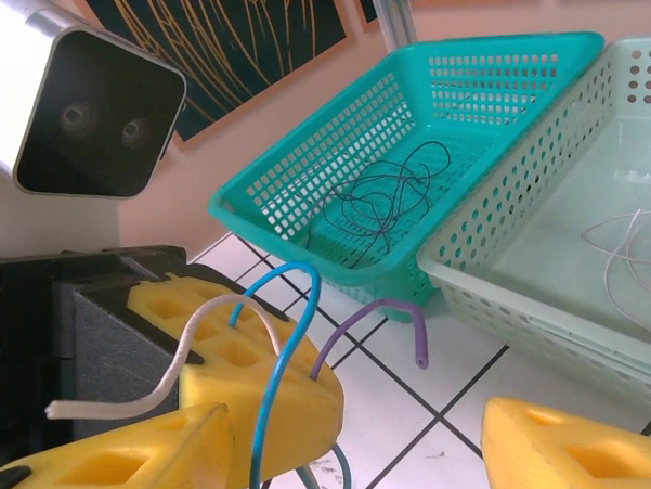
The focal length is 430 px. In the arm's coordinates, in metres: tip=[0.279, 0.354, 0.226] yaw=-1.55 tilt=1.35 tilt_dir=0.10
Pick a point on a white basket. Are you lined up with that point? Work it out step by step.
White basket: pixel (511, 265)
Where the gripper would land if lowered vertically: below the image
Offset right in the image ≈ 0.079 m
Offset up in the image ≈ 0.237 m
Image right, in the arm's axes = (cos(yaw), sin(yaw)) = (cos(-1.55), sin(-1.55)) = (0.021, -1.000)
Image up, in the arm's axes = (-sin(yaw), cos(yaw)) = (1.000, 0.021)
Move = offset right × image right + offset up × image up = 0.079 × (0.021, -1.000) + 0.237 × (1.000, 0.021) = (0.239, -0.074) m
Goal = tip + move = (0.279, 0.354) + (0.239, -0.074) = (0.518, 0.280) m
Distance to move = √(0.239² + (-0.074)²) = 0.250 m
Lined up (within 0.02 m)? 0.250 ≥ 0.02, so no
